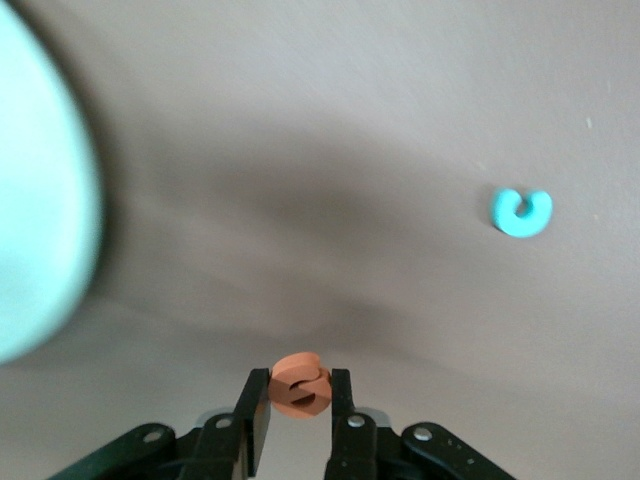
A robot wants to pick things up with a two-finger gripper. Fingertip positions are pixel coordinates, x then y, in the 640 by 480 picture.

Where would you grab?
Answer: [[492, 252], [549, 166]]

